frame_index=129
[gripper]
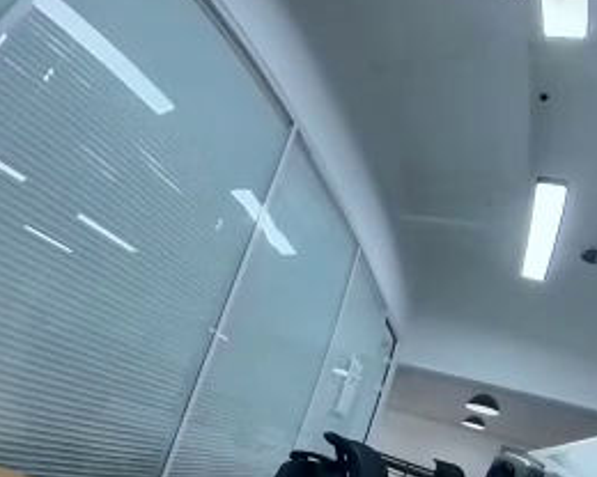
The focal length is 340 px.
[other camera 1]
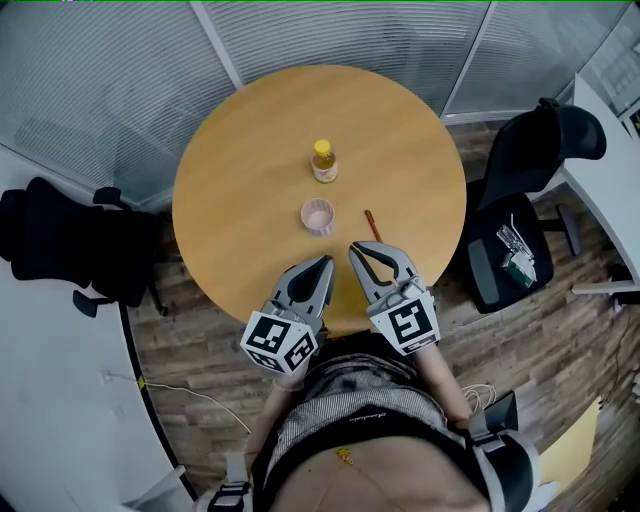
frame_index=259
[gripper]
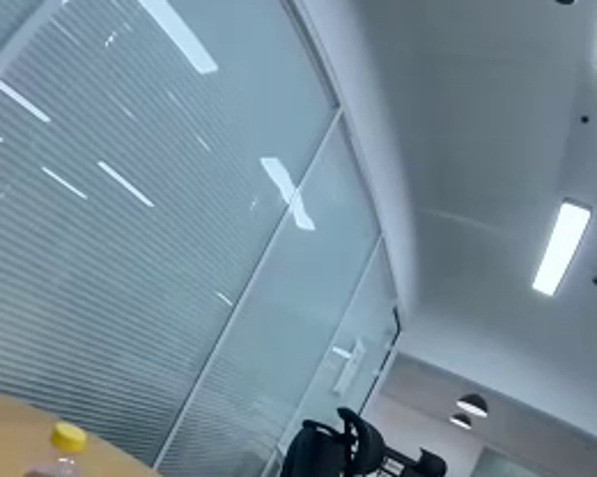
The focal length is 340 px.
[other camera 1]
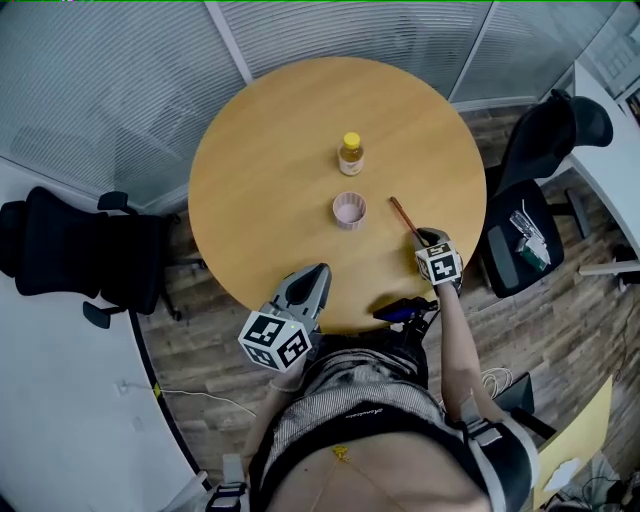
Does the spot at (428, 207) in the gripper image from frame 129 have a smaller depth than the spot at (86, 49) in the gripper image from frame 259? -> No
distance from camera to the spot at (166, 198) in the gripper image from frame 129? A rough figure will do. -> 1.1 metres
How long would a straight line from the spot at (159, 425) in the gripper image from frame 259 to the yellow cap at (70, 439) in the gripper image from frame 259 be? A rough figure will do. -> 1.0 metres
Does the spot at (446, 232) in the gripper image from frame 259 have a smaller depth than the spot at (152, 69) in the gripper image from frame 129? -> No
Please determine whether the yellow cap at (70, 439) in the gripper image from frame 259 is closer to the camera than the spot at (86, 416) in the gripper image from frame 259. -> Yes
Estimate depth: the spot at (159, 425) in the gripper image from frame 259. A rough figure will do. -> 1.1 metres
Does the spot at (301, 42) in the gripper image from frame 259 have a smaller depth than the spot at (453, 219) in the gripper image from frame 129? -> Yes
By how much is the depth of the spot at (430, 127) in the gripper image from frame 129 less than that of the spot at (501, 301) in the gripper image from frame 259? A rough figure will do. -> 1.3 metres
